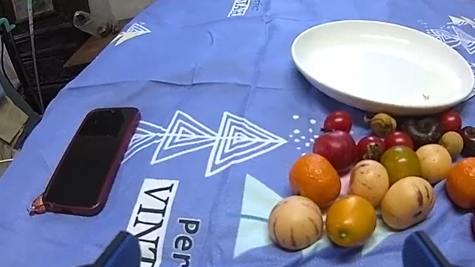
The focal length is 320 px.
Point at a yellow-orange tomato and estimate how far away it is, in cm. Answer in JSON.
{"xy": [350, 220], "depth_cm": 21.5}
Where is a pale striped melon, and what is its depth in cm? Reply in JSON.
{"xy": [297, 223], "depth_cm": 22.1}
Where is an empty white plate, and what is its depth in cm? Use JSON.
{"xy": [383, 66], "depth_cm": 43.3}
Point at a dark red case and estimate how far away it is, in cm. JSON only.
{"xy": [92, 161], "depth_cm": 30.5}
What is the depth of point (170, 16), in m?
0.627
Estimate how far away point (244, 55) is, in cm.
46.9
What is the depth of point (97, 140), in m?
0.329
